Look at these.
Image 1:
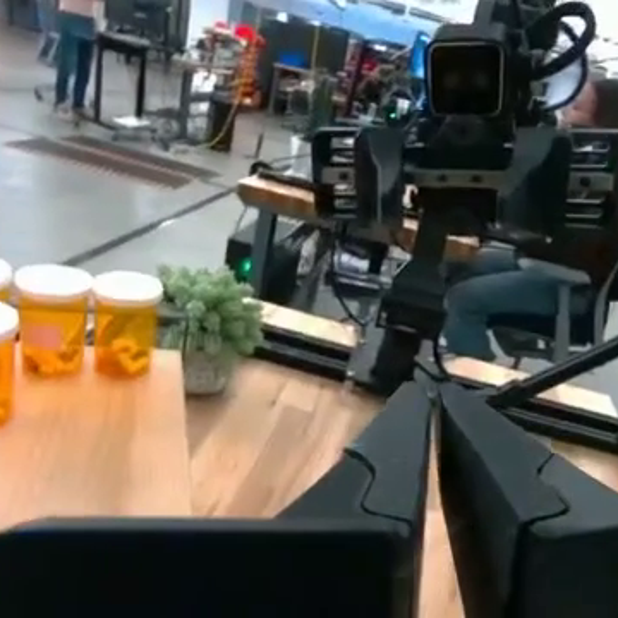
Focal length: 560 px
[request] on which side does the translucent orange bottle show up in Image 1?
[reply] left
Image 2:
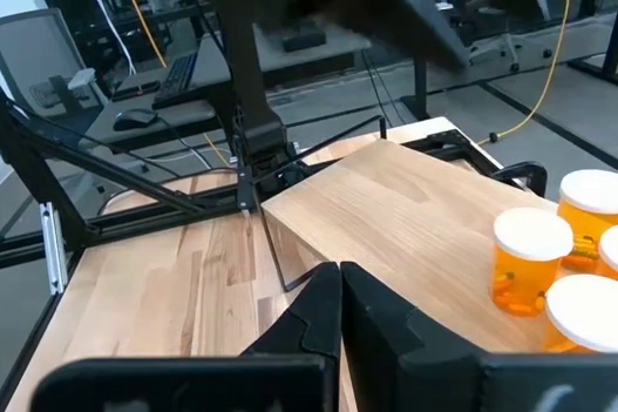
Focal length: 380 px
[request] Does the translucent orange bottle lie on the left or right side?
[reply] right
